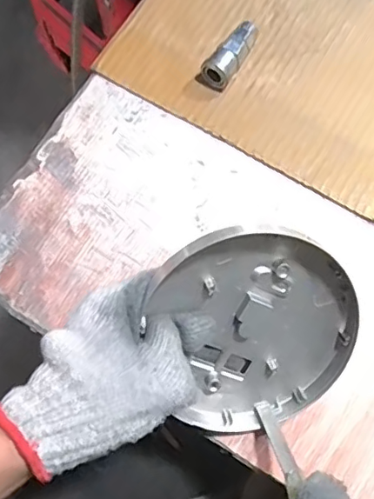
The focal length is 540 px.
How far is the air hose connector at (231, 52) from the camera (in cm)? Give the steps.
Endpoints: (253, 23), (206, 85)
True size ≈ 6.2 cm
Size in pixels = √((253 − 206)² + (85 − 23)²) = 78 px
Depth = focal length × true size ÷ size in pixels = 540 × 6.2 ÷ 78 = 42.9 cm
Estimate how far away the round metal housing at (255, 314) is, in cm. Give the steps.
Endpoints: (144, 313), (359, 313)
True size ≈ 13.5 cm
Size in pixels = 359 − 144 = 215 px
Depth = focal length × true size ÷ size in pixels = 540 × 13.5 ÷ 215 = 33.9 cm
